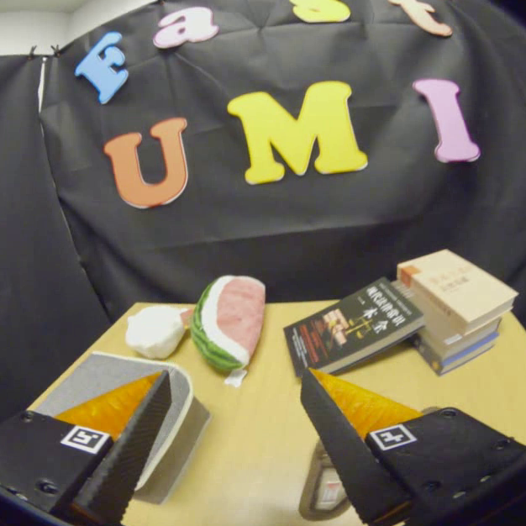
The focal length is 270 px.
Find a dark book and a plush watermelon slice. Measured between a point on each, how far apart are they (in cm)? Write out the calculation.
Dark book: at (375, 318), depth ~ 46.4 cm
Plush watermelon slice: at (229, 309), depth ~ 55.6 cm
Gap in the image plane ~ 28.2 cm
Depth gap = 55.6 - 46.4 = 9.2 cm
Distance = sqrt(gap in the image plane**2 + depth gap**2) = sqrt(28.2**2 + 9.2**2) = 29.7 cm
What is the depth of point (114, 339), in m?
0.704
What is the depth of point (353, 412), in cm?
8.8
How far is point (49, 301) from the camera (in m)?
0.890
